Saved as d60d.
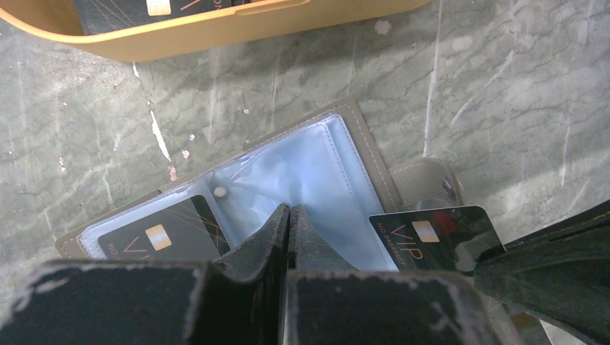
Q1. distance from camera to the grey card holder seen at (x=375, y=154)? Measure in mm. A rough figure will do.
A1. Approx. 155 mm.

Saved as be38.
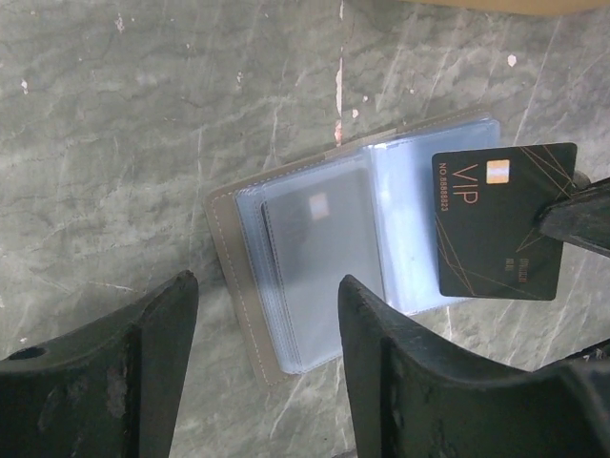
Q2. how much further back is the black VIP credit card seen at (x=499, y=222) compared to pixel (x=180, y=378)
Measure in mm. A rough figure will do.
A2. Approx. 67 mm.

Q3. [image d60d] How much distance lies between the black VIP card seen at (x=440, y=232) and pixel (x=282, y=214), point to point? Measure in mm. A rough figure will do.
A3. Approx. 65 mm.

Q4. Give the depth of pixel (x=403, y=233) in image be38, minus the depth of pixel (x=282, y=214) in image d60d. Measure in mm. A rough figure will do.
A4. 86 mm.

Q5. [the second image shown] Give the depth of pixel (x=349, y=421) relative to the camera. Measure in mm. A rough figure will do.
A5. Approx. 242 mm.

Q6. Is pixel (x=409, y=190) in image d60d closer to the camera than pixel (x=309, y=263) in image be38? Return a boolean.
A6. True

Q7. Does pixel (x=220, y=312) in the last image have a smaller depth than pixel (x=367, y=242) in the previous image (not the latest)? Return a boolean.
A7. False

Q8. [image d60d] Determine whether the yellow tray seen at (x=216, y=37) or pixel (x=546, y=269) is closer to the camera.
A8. Pixel (x=546, y=269).

